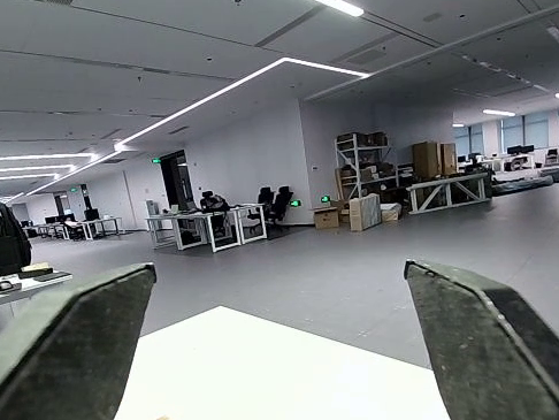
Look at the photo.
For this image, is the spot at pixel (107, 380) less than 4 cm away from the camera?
no
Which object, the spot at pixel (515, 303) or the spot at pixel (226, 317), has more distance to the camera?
the spot at pixel (226, 317)
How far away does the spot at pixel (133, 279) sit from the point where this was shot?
about 8.4 cm
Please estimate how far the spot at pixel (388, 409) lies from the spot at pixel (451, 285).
about 38.0 cm
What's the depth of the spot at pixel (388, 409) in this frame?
about 38.1 cm
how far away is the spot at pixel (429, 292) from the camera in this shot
about 8.7 cm
